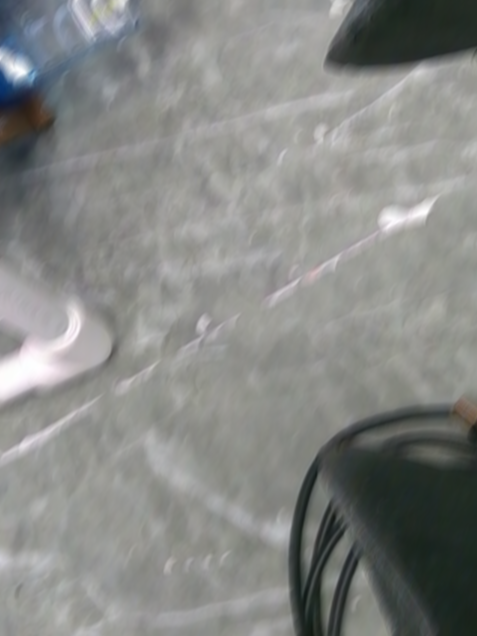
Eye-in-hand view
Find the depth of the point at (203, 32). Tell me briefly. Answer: Roughly 47.0 cm from the viewpoint.
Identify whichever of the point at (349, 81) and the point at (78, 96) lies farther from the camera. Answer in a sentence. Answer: The point at (78, 96) is further.
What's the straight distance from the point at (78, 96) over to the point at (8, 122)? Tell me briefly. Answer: Best guess: 8.4 cm.
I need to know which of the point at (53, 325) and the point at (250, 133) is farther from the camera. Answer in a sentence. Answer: The point at (250, 133), it's more distant.
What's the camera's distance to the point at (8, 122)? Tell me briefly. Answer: Depth: 42.4 cm.
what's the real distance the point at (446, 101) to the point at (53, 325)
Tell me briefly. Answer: Around 26.4 cm.
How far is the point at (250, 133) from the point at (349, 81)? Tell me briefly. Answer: Straight line: 7.4 cm.
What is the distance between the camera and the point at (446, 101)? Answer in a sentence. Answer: It's about 38.1 cm away.
